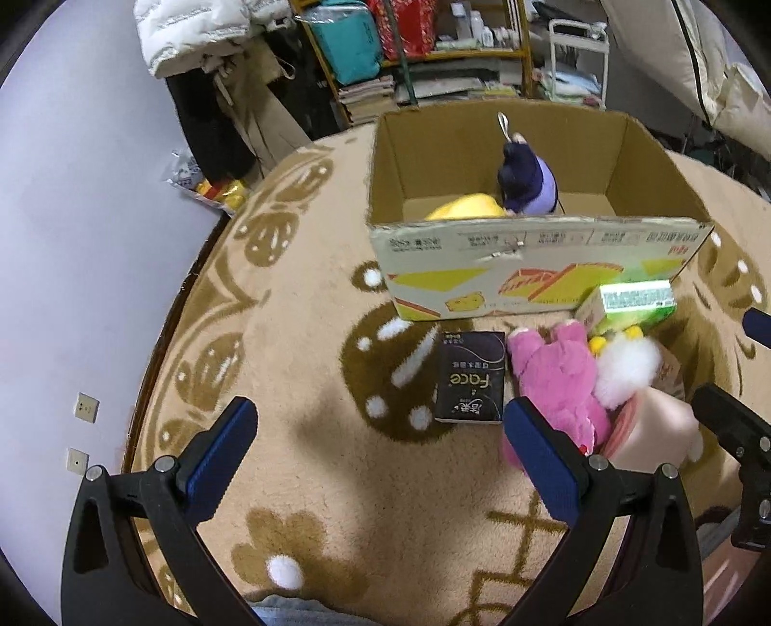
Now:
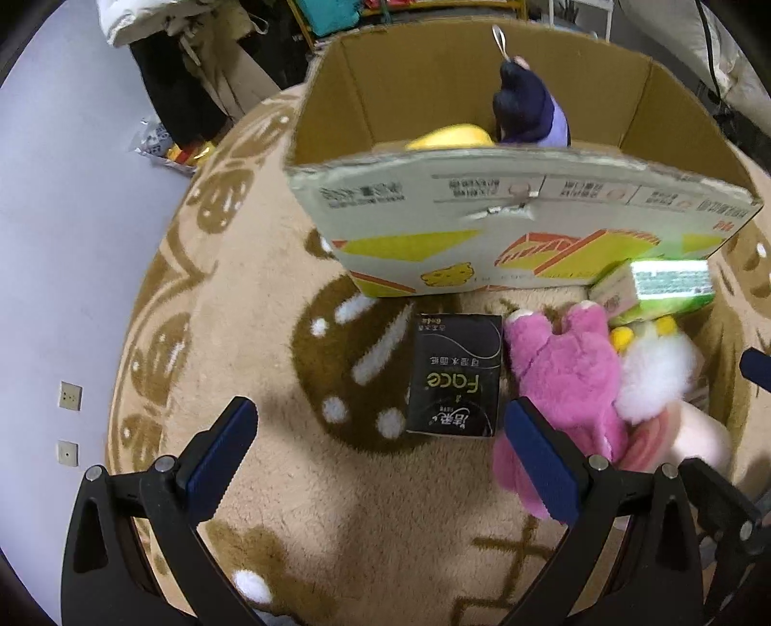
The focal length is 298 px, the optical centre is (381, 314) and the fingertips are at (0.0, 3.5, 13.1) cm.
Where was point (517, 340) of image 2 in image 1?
[516, 349]
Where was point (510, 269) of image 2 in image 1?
[510, 297]
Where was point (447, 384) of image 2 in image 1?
[465, 382]
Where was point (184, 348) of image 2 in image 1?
[237, 361]
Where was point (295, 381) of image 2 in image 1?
[343, 385]
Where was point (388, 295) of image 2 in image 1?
[419, 319]
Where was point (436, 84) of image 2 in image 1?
[455, 153]
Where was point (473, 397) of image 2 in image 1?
[485, 390]
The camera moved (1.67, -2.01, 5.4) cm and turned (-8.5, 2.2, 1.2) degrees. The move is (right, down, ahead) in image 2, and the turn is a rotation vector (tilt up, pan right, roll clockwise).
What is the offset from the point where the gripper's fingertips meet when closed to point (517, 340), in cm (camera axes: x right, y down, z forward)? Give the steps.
Same point in image 1: (516, 349)
Lens distortion: small
With the camera's turn undone = (516, 349) rotated by (8.5, -2.2, -1.2) degrees = (502, 302)
Parallax in y = 302 − 340 = -38 px
Pixels from centre = 302 − 314 = -12 px
Depth = (focal length × move down − pixels from centre × move ahead) ÷ parallax = (298 × (-2.01) − (-12) × 5.4) ÷ (-38) = (-598.98 − (-64.8)) ÷ (-38) = -534.18 ÷ (-38) = 14.1 cm
Right of the camera ≈ 7.0 cm
Down from the camera ≈ 1.3 cm
From the fingertips = (right, down, depth) − fingertips = (7.0, 1.3, 14.1) − (0.0, 3.5, 13.1) = (7.0, -2.2, 1.0) cm
Between the fingers? no
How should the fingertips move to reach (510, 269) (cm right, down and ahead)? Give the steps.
Same point in image 1: (510, 297)
Lens distortion: small
With the camera's turn undone = (510, 297) rotated by (8.5, -2.2, -1.2) degrees = (498, 250)
Parallax in y = 250 − 269 = -19 px
Pixels from centre = 250 − 314 = -64 px
Depth = (focal length × move down − pixels from centre × move ahead) ÷ parallax = (298 × (-2.01) − (-64) × 5.4) ÷ (-19) = (-598.98 − (-345.6)) ÷ (-19) = -253.38 ÷ (-19) = 13.3 cm
Right of the camera ≈ 6.2 cm
Down from the camera ≈ -2.2 cm
From the fingertips = (right, down, depth) − fingertips = (6.2, -2.2, 13.3) − (0.0, 3.5, 13.1) = (6.2, -5.7, 0.2) cm
Between the fingers? no
